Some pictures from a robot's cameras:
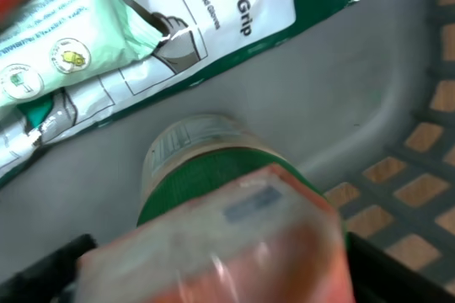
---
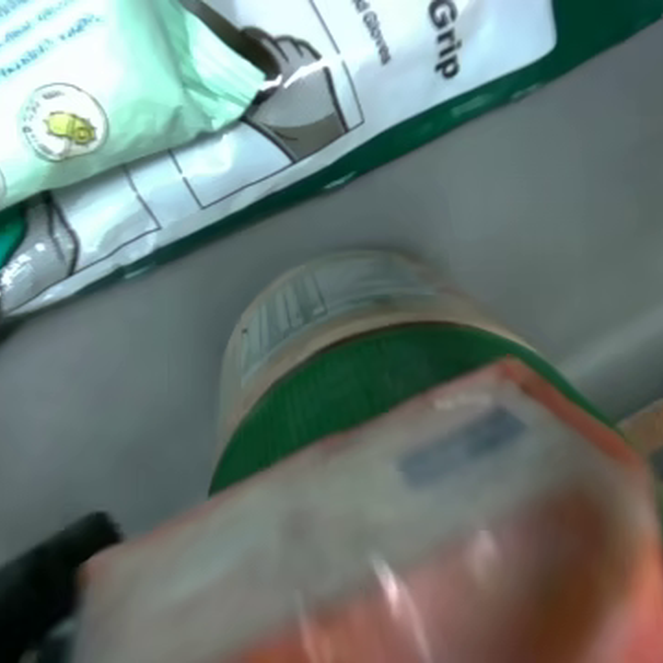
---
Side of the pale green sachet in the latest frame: left.
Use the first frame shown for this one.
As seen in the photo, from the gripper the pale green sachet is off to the left.
